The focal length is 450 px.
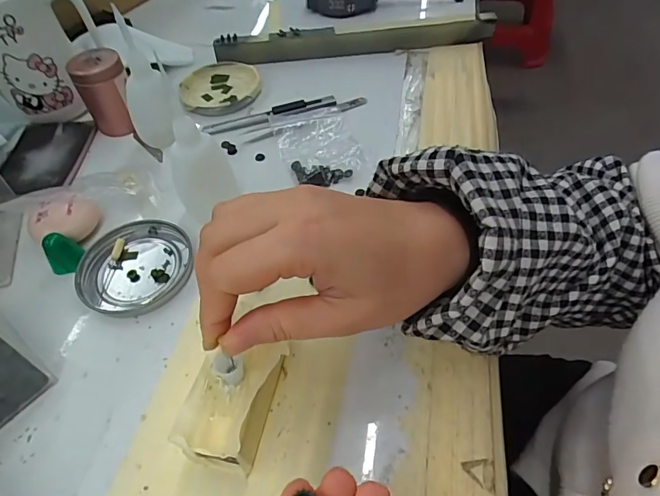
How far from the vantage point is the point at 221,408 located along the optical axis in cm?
22.6

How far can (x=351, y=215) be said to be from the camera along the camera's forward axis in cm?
19.6

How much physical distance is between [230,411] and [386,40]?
0.41m

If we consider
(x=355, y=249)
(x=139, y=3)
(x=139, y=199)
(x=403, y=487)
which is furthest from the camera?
(x=139, y=3)

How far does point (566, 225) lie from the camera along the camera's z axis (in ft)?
0.77

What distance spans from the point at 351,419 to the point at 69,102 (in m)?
0.39

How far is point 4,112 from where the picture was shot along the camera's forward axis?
0.42 meters

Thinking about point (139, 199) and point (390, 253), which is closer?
point (390, 253)

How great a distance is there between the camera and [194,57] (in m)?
0.50

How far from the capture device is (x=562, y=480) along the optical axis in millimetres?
287

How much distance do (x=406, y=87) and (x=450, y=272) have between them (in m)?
0.29

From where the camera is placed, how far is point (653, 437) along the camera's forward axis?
200mm

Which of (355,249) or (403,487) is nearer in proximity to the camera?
(355,249)

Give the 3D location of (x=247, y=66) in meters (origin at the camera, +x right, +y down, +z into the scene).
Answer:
(-0.086, -0.190, 0.468)

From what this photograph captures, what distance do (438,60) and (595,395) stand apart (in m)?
0.34

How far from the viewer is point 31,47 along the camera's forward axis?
0.38 meters

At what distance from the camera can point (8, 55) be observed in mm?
380

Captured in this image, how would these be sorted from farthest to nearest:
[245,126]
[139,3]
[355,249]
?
[139,3]
[245,126]
[355,249]

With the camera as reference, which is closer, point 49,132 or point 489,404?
point 489,404

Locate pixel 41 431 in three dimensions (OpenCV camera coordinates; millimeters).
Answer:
(-166, 105, 257)

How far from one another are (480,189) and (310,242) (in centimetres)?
8.0

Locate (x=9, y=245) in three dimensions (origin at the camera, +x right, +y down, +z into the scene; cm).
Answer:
(-24.9, -0.2, 34.8)

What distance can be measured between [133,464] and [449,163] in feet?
0.75
